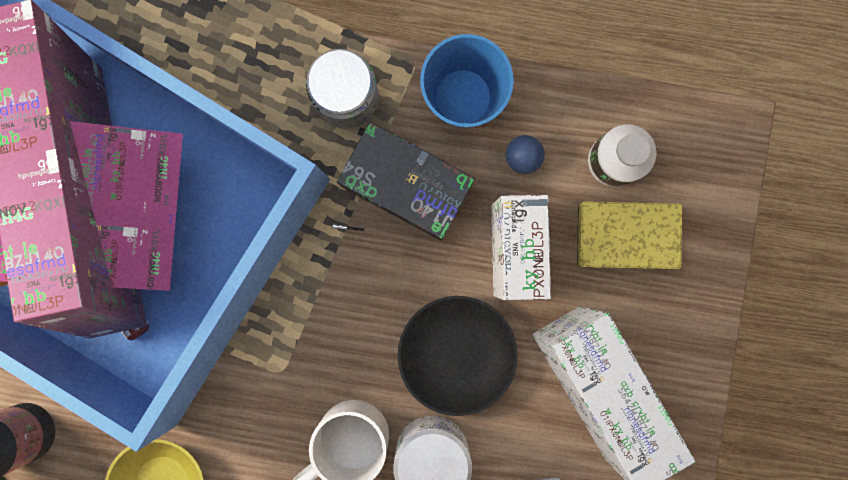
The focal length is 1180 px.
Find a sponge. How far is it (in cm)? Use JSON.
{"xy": [629, 235], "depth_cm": 119.2}
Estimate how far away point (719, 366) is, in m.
1.219
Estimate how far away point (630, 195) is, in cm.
122.3
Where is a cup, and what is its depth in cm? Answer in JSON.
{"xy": [466, 80], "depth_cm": 122.2}
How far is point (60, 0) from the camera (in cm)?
122.8
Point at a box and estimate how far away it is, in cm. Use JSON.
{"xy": [521, 247], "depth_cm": 105.7}
